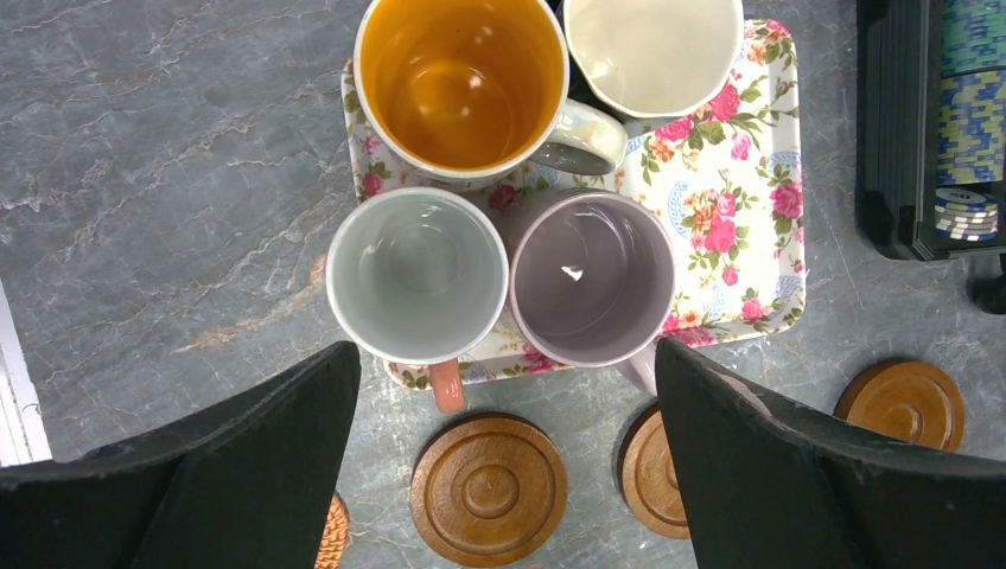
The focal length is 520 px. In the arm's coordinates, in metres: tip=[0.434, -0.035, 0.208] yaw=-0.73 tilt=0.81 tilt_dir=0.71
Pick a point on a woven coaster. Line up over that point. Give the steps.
Woven coaster: pixel (337, 536)
Where the gripper would land: (478, 308)
Offset right in the image ≈ -0.090 m
Offset up in the image ≈ -0.164 m
Image right, in the arm's axes = (cos(yaw), sin(yaw)) = (cos(-0.73), sin(-0.73)) = (0.745, -0.667)
Image up, in the arm's axes = (-sin(yaw), cos(yaw)) = (0.667, 0.745)
Move = offset right · image right + offset up · image up = -0.090 · (0.745, -0.667) + (-0.164) · (0.667, 0.745) = (-0.176, -0.062) m
Target = tip + move = (0.434, -0.035) + (-0.176, -0.062) = (0.258, -0.097) m
Distance to move = √((-0.176)² + (-0.062)²) = 0.187 m
Already lined up (within 0.02 m)? 0.187 ≥ 0.02, so no
